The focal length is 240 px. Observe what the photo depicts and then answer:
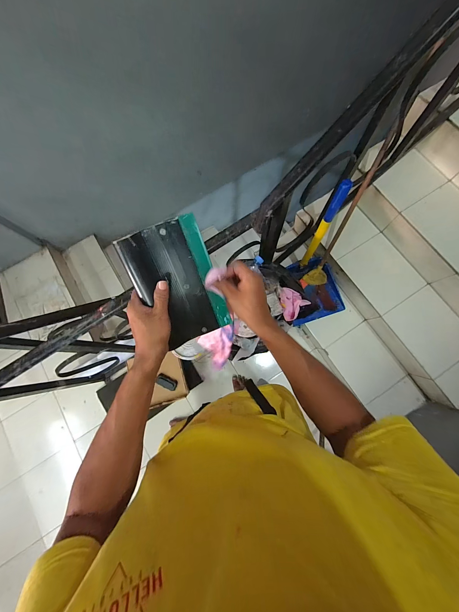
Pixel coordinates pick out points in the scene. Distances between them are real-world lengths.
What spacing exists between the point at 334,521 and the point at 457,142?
1265mm

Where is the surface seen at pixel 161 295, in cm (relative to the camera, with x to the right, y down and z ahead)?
(-10.6, -1.8, 38.3)

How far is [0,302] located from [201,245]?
6.078 ft

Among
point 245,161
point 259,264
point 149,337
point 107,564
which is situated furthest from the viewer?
point 245,161

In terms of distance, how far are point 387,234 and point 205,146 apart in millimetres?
1672

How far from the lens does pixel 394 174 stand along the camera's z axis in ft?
3.401

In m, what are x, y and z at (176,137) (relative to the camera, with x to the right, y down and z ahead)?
(-0.417, -1.346, 1.886)

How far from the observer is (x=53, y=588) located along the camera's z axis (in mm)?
243

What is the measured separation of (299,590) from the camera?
171 mm

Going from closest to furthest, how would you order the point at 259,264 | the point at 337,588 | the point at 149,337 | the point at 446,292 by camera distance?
the point at 337,588 → the point at 149,337 → the point at 259,264 → the point at 446,292

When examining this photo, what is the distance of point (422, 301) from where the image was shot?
1.145 metres

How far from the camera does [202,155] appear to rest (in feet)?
6.817

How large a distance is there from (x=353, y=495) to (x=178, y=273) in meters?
0.349

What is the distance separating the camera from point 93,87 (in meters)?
1.424

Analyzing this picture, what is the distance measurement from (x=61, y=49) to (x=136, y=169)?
29.27 inches

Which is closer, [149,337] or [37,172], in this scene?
[149,337]

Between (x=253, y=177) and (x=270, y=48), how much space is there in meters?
0.911

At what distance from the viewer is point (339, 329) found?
126.8cm

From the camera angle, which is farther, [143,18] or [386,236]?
[143,18]

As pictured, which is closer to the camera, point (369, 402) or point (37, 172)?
point (369, 402)

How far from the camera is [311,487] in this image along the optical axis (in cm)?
23.6

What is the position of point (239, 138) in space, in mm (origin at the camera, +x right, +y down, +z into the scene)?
(91, -1458, 2051)

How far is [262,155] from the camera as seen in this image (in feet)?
7.156
